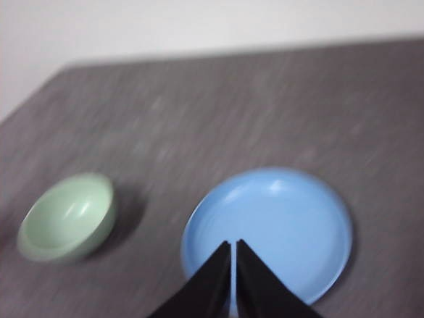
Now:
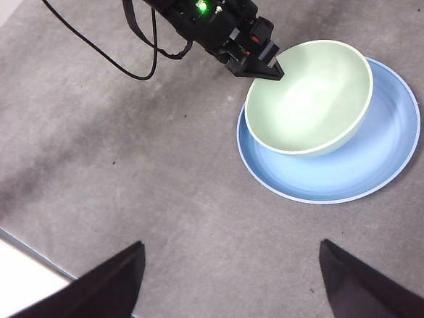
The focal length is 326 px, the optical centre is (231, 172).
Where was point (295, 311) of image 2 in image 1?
out of view
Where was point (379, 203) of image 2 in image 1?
[328, 310]
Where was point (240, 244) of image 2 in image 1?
out of view
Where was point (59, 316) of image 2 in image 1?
on the gripper
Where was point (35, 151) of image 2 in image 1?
out of view
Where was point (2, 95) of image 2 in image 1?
out of view
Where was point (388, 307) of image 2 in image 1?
on the gripper
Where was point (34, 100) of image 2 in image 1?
out of view
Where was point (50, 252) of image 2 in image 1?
out of view
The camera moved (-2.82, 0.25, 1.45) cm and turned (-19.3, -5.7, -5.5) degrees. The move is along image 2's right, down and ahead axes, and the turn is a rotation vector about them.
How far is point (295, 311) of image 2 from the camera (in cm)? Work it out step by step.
In image 1: out of view, so can't triangulate
Depth by eye ≈ 32.2 cm
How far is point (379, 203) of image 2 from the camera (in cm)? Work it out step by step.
In image 1: (328, 310)
Lens distortion: small
Without the rotation = (328, 310) rotated by (19.3, 5.7, 5.5) degrees = (347, 205)
Disparity in x = 347 - 379 = -32 px
Pixels from centre = 347 - 231 = 116 px
Depth = (focal length × move right - pixels from centre × move ahead) / disparity = (326 × (-2.82) - 116 × 1.45) / (-32) = (-919.32 - 168.2) / (-32) = -1087.52 / (-32) = 34.0 cm
